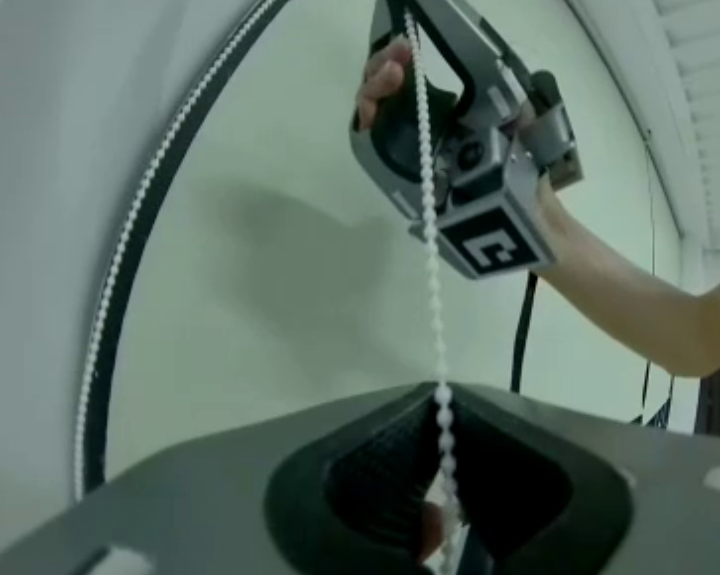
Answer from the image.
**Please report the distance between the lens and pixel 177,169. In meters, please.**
Around 0.240 meters.

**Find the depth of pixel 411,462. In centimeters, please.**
Looks like 9.2 centimeters.

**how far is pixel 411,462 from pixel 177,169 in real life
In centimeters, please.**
Looks like 27.5 centimeters.

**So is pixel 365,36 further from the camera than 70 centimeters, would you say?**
No.

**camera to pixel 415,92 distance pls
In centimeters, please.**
Approximately 14.9 centimeters.

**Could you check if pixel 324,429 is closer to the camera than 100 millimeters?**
Yes.

